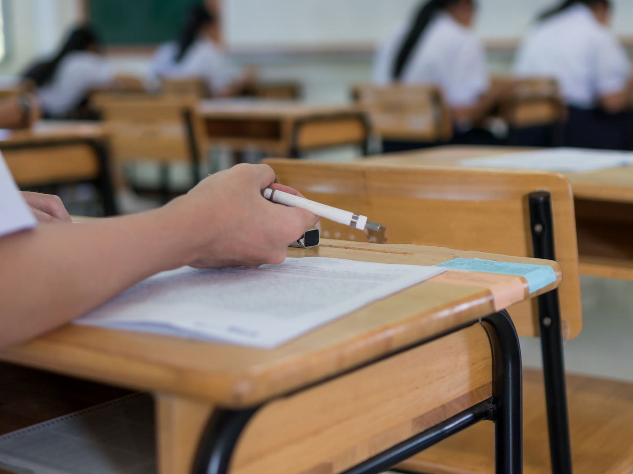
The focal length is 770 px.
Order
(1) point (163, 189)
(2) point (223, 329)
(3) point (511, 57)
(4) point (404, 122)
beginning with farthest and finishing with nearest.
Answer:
1. (3) point (511, 57)
2. (1) point (163, 189)
3. (4) point (404, 122)
4. (2) point (223, 329)

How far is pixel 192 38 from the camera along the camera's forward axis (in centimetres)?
735

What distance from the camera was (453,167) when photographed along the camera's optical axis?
3.40 ft

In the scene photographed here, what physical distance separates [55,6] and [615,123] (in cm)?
738

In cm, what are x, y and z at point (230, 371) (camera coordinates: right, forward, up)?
(-5, 46, -8)

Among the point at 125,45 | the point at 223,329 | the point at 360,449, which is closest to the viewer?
the point at 223,329

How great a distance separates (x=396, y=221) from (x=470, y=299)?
1.59ft

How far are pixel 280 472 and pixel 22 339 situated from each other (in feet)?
0.70

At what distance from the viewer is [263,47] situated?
25.2ft

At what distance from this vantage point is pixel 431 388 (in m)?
0.72

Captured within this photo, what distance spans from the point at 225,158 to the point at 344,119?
345cm

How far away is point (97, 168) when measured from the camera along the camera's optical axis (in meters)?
2.57

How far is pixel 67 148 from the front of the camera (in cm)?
248

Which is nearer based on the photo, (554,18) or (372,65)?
(554,18)

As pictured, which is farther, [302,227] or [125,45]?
[125,45]

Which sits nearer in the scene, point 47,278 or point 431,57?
point 47,278

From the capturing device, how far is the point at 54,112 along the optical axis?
6016 mm

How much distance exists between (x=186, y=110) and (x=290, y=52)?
4253 mm

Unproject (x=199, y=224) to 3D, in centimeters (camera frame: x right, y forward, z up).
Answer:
(-10, 65, 1)

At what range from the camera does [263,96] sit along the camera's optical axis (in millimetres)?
7171

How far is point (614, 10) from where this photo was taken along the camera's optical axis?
5733 millimetres

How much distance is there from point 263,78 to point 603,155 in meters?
6.40

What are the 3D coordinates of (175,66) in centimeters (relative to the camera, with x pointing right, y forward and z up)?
(-135, 738, 162)
